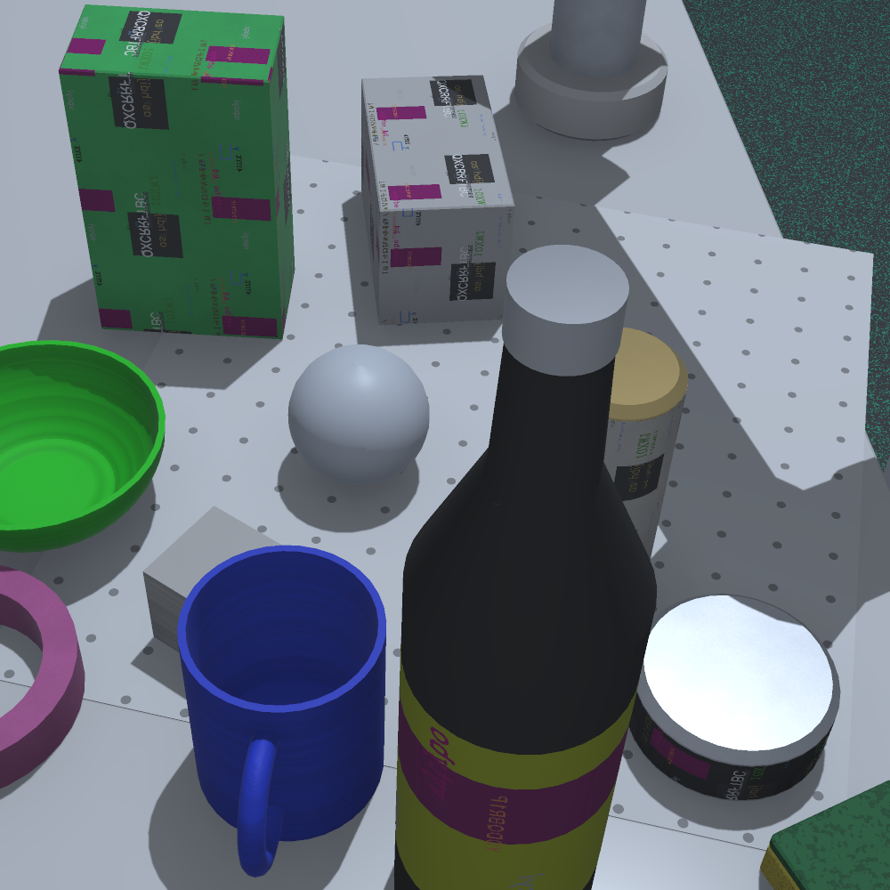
1. Which is closest to the camera between the ball @ (359, 415) and the bottle @ (525, 610)?
the bottle
2. Please estimate how far the bottle @ (525, 610) lies from the mug @ (281, 657).
around 0.234 m
3. From the camera's point of view, is the box @ (434, 199) more than 2 m away? (Y/N)
N
